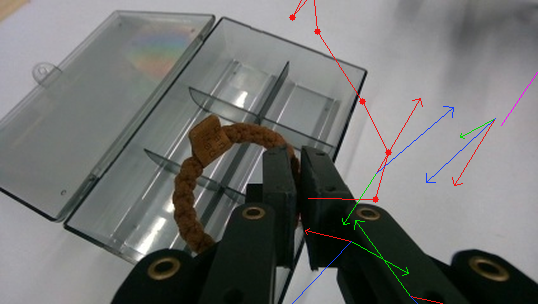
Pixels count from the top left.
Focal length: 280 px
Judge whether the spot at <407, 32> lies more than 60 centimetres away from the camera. No.
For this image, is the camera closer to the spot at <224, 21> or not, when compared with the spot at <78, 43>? Yes.
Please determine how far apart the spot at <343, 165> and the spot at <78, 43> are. 27 centimetres.
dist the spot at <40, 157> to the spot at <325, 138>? 22 centimetres.
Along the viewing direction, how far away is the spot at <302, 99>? 24 centimetres.
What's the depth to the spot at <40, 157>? 21 centimetres.
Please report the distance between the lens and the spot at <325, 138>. 23 centimetres.
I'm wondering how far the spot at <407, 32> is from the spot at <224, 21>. 20 centimetres.
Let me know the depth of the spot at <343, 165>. 22 centimetres.
